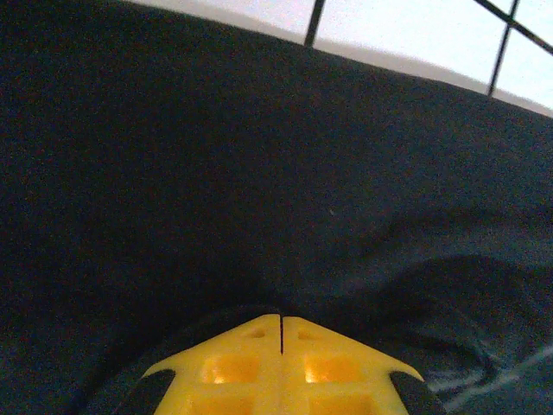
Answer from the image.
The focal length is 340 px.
**Question:** camera to the spot at pixel (295, 326) distance pls
Answer in a sentence.
**Answer:** Looking through the camera, the spot at pixel (295, 326) is about 3.3 inches away.

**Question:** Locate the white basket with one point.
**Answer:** This image doesn't seem to have a white basket in it.

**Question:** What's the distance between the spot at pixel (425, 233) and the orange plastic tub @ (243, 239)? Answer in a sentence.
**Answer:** I can't tell, because I don't see any orange plastic tub.

**Question:** Point to the black cloth.
**Answer:** (259, 173)

**Question:** is the spot at pixel (477, 40) closer than 20 inches to the camera
(Y/N)
**Answer:** Y.

